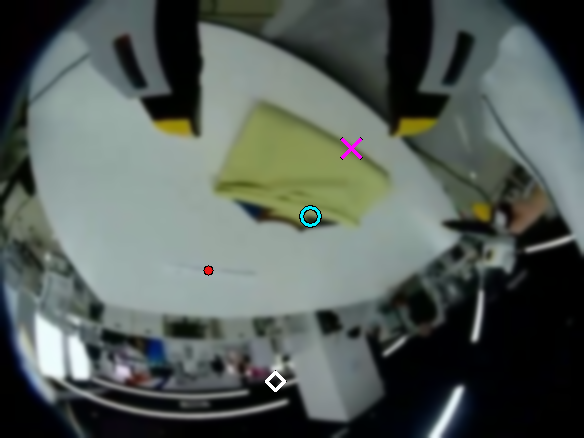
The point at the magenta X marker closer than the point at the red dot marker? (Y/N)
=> Y
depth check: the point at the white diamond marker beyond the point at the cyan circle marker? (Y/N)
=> Y
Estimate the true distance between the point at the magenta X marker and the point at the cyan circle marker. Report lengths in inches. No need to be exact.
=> 7 in
